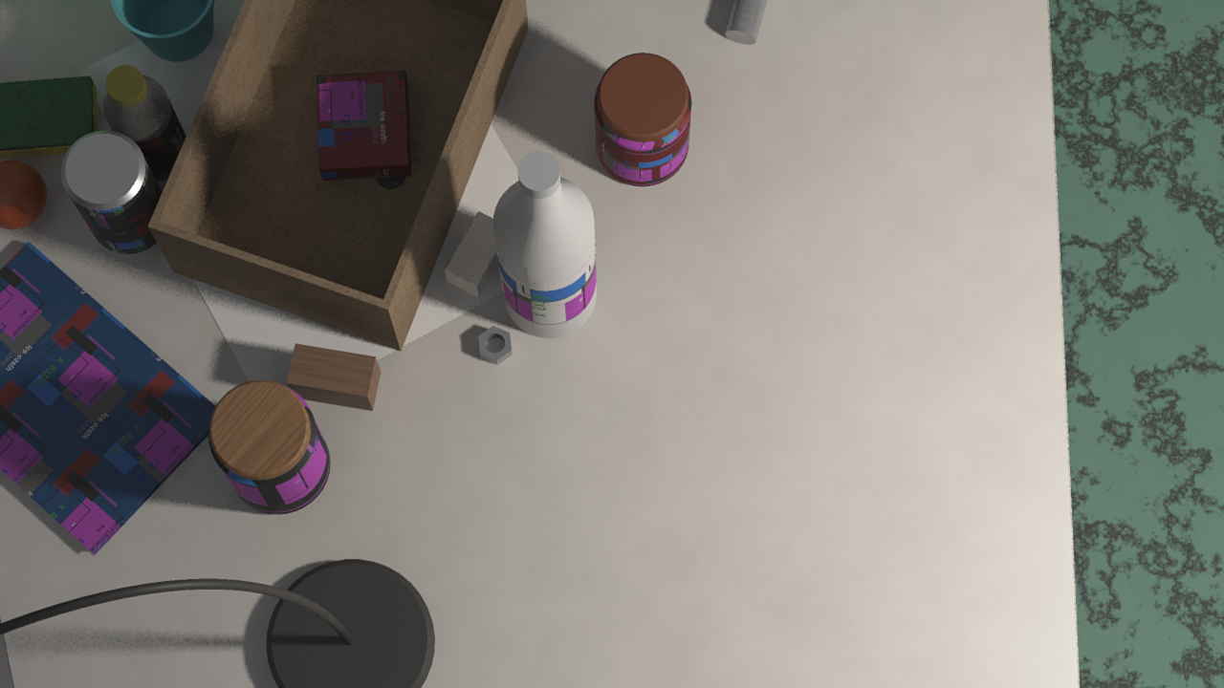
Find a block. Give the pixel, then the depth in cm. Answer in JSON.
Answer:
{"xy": [334, 376], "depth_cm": 208.0}

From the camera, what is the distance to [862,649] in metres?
2.07

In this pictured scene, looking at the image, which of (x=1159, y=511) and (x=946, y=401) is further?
(x=1159, y=511)

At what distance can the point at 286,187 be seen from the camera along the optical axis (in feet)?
7.12

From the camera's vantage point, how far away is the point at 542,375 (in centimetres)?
212.9

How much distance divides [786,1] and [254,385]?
0.57 metres

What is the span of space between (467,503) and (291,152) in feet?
1.09

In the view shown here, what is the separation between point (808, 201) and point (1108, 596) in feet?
3.08

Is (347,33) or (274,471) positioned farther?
(347,33)

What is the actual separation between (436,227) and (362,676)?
0.36 meters

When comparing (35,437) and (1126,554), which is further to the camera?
(1126,554)

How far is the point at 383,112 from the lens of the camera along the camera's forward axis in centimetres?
215.4

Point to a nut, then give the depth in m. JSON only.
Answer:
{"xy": [494, 334], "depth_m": 2.129}

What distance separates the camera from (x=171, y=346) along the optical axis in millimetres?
2137

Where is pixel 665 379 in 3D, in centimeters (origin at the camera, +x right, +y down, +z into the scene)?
(4.3, 2.9, 212.8)

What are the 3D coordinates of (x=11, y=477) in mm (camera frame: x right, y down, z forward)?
(-480, 107, 2099)

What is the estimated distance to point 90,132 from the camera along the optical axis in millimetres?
2161

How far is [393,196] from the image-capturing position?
7.112 feet

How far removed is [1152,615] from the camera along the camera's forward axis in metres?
2.92
